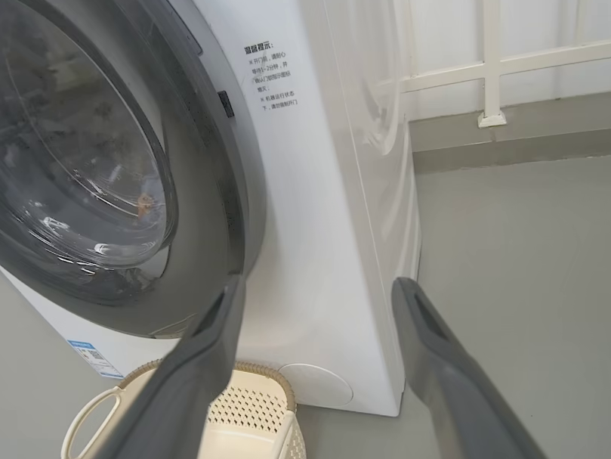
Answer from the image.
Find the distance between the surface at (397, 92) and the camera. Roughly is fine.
21 in
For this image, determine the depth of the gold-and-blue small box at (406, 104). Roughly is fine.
No gold-and-blue small box visible
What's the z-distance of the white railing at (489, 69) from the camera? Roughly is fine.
34 in
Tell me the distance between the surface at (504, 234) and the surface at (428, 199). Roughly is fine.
8 in
